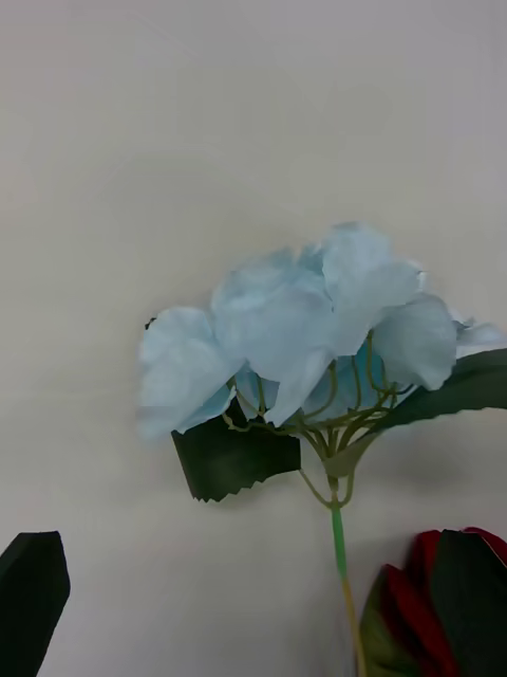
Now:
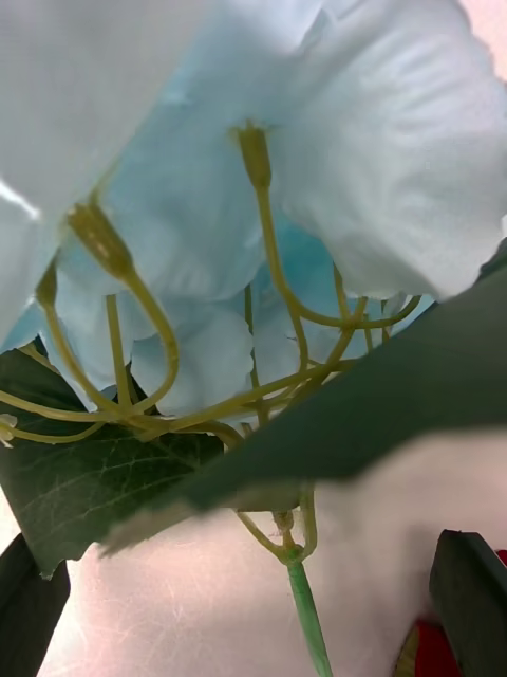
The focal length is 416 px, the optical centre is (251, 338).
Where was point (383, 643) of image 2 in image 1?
[362, 582]
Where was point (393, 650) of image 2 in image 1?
[367, 586]
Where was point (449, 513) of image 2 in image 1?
[406, 505]
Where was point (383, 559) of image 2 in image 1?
[367, 529]
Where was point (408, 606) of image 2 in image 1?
[378, 560]
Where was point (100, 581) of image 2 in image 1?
[205, 525]
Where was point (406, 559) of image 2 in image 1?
[379, 530]
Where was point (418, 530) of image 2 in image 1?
[388, 514]
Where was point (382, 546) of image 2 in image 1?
[367, 521]
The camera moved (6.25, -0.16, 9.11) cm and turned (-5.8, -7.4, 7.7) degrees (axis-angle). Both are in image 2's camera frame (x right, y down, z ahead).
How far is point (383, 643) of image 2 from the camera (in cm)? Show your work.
In image 1: (362, 582)
Lens distortion: too large to triangulate
Depth by eye ≈ 13.6 cm
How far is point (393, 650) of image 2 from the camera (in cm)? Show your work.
In image 1: (367, 586)
Lens distortion: small
Without the rotation = (367, 586) rotated by (5.8, 7.4, -7.7) degrees = (449, 522)
Shift in y = 522 − 650 = -128 px
Pixels from centre = 522 − 338 = 184 px
Depth = (focal length × move down − pixels from centre × move ahead) ÷ shift = (416 × (-0.16) − 184 × 9.11) ÷ (-128) = (-66.56 − 1676.24) ÷ (-128) = -1742.8 ÷ (-128) = 13.6 cm
